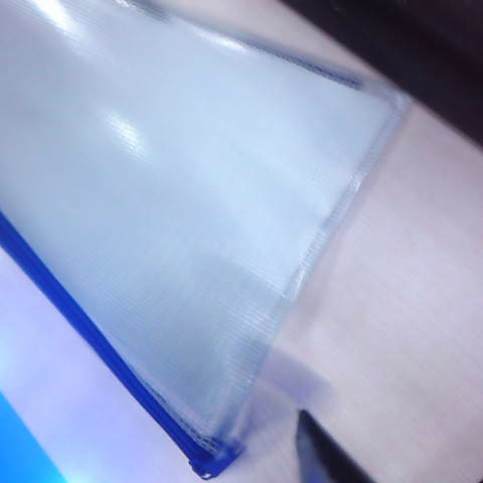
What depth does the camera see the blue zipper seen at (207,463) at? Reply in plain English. That's 276 mm.
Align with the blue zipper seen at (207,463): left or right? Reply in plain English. The blue zipper seen at (207,463)? right.
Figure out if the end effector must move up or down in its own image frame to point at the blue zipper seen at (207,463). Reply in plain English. Down, as the camera sees it.
